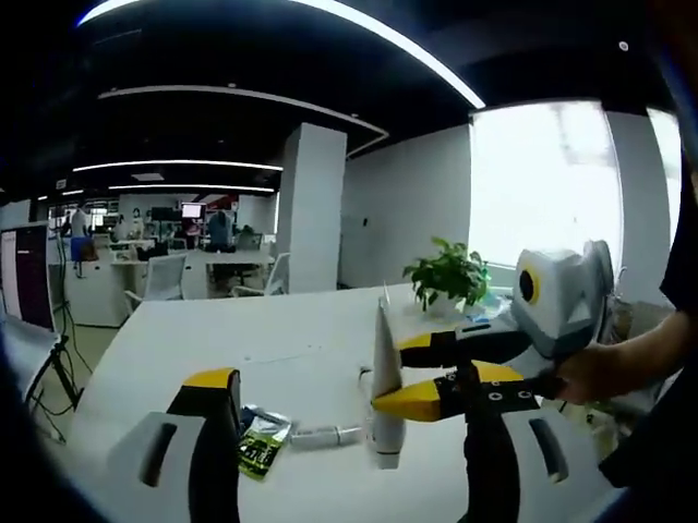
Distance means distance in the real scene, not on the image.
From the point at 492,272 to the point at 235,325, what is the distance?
234.2 cm

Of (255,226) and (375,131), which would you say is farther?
(255,226)

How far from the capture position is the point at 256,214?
541.6 centimetres

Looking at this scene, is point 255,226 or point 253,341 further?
point 255,226

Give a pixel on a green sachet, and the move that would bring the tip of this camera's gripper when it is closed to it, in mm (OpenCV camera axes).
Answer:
[262, 441], offset (-152, 256, 157)

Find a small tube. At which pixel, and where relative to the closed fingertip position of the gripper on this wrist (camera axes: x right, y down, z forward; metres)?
(324,437), offset (-0.046, 0.242, 0.177)

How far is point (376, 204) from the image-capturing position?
360.7 centimetres

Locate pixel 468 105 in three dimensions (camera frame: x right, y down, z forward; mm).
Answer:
(1426, -1944, 2121)

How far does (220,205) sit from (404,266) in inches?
181.16

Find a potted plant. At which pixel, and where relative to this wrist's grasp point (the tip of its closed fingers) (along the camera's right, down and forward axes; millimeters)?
[448, 275], offset (408, 7, 803)

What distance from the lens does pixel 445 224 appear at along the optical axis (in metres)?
2.586

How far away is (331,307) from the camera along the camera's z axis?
105.6cm

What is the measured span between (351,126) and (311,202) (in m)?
1.365

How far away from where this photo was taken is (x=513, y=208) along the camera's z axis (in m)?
1.909

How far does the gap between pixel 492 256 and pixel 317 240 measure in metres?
2.200

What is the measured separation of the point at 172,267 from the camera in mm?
1387

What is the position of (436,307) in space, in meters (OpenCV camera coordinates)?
(0.374, 0.207, 0.979)

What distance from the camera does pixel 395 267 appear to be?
3.270m

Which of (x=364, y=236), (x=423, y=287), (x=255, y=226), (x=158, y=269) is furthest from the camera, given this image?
(x=255, y=226)

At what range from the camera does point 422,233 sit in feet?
9.429
